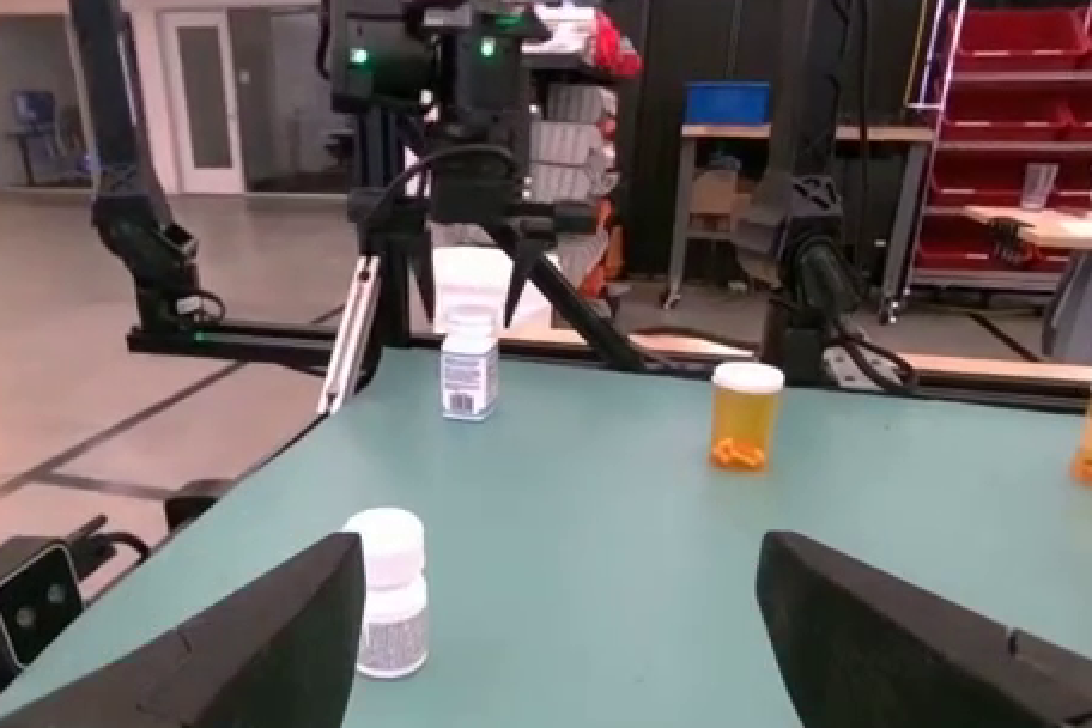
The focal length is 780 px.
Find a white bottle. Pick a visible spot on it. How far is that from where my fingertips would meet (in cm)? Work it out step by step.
Where the fingertips would meet: pixel (560, 559), depth ≈ 10.9 cm
White bottle: pixel (468, 353), depth ≈ 58.6 cm
Ahead = object depth − fingertip depth = 58.6 − 10.9 = 47.7 cm
Right of the fingertips ≈ -2.3 cm
Down from the fingertips ≈ -7.4 cm
Total distance = √(ahead² + right² + down²) = √(47.7² + (-2.3)² + (-7.4)²) = 48.3 cm
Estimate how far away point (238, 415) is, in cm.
280.0
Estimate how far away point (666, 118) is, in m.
3.571
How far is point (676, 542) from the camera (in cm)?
44.1
